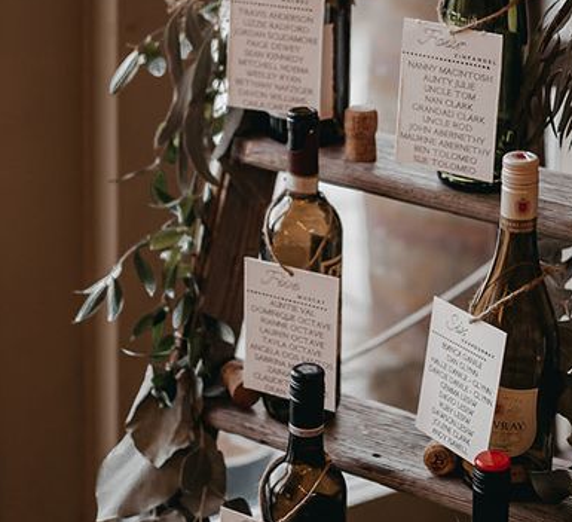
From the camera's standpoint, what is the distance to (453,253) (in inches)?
97.6

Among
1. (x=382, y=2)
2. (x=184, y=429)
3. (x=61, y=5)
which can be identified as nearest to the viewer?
(x=184, y=429)

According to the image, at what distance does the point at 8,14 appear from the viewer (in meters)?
1.83

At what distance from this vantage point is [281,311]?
4.87ft

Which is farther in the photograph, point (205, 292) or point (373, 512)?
point (373, 512)

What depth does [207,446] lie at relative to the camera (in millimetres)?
1588

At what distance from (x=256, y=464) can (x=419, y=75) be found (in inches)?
39.9

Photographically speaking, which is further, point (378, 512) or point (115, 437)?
point (378, 512)

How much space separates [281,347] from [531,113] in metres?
0.35

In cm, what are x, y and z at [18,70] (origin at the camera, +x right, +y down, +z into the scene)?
(-33, -23, 186)

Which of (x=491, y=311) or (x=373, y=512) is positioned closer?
(x=491, y=311)

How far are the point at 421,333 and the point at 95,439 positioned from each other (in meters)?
0.68

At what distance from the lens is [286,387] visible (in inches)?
59.6

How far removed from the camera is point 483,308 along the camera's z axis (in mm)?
1411

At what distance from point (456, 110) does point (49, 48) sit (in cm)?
70

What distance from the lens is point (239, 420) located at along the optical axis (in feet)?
5.10

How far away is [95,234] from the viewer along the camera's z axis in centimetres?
197

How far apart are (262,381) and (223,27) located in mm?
361

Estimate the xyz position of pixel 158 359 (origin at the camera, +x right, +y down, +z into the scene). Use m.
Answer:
(-0.14, 0.10, 1.61)

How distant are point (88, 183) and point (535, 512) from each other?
828 mm

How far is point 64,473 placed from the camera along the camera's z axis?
2.06 meters

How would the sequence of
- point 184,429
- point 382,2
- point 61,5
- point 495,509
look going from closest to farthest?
point 495,509, point 184,429, point 61,5, point 382,2

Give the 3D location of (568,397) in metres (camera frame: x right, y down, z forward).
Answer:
(0.26, 0.13, 1.38)
